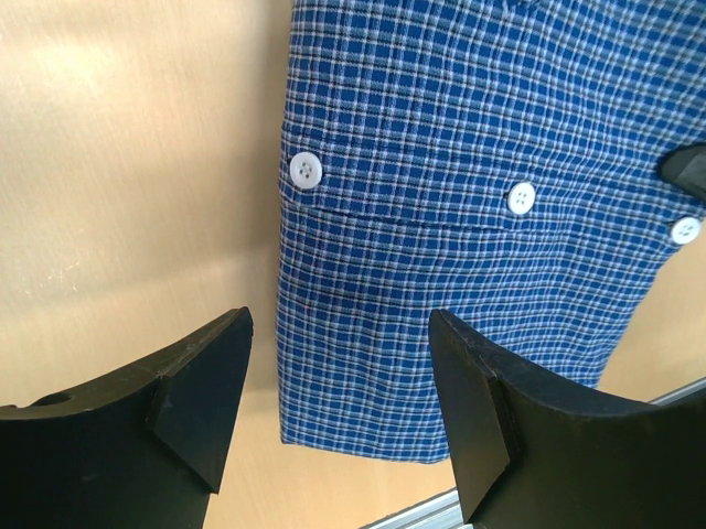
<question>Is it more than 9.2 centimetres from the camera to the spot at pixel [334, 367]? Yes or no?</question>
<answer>Yes.</answer>
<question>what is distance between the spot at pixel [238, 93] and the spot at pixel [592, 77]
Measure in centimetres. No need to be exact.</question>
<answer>Straight line: 14 centimetres.</answer>
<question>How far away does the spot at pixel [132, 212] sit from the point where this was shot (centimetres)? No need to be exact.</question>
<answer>Maybe 17 centimetres.</answer>
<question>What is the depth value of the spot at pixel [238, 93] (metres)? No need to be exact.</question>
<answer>It's about 0.17 metres away.</answer>
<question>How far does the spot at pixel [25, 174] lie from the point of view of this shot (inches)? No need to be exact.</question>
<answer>Maybe 6 inches.</answer>
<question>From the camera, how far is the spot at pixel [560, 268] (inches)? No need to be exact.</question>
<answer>The spot at pixel [560, 268] sits about 8 inches away.</answer>
